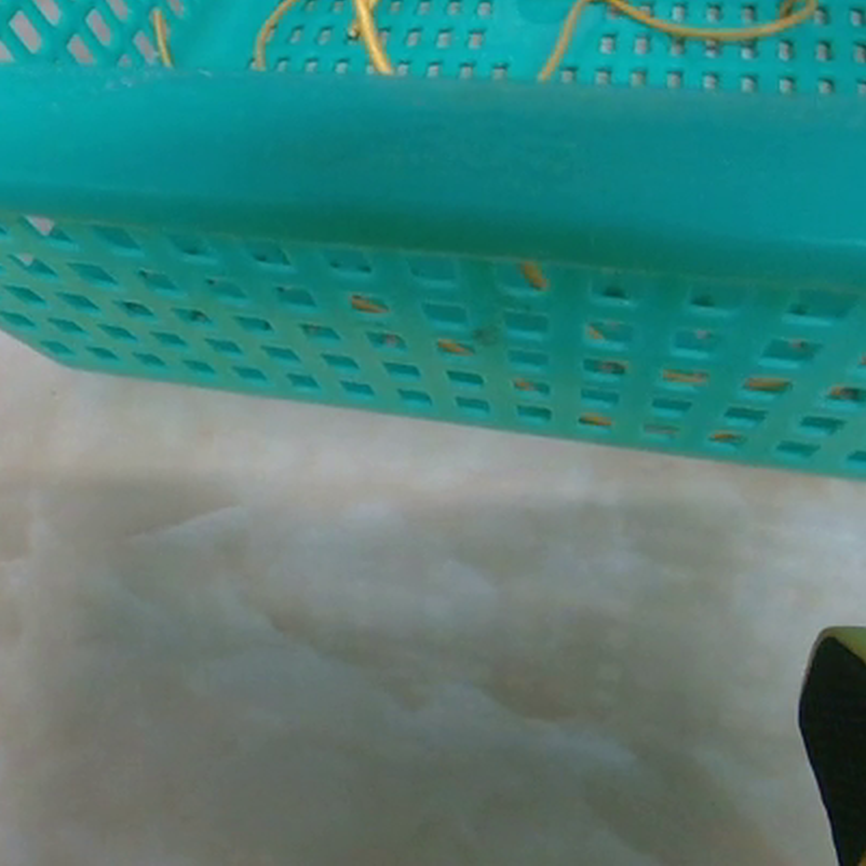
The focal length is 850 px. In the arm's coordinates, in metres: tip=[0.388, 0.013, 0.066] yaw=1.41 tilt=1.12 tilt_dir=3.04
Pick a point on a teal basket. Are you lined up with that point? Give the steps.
Teal basket: pixel (387, 143)
Spot straight below the gripper: (414, 771)
Gap right in the image ≈ 0.006 m (as if seen from straight overhead; perspective puts the point's pixel left of the landing spot)
Gap up in the image ≈ 0.024 m
Image right, in the arm's axes = (cos(yaw), sin(yaw)) = (cos(1.41), sin(1.41)) = (0.160, 0.987)
Image up, in the arm's axes = (-sin(yaw), cos(yaw)) = (-0.987, 0.160)
Move = gap right × image right + gap up × image up = 0.006 × (0.160, 0.987) + 0.024 × (-0.987, 0.160) = (-0.023, 0.010) m
Target = tip + move = (0.388, 0.013) + (-0.023, 0.010) = (0.365, 0.023) m
Distance to move = √((-0.023)² + 0.010²) = 0.025 m
Lined up (within 0.02 m)? 0.025 ≥ 0.02, so no
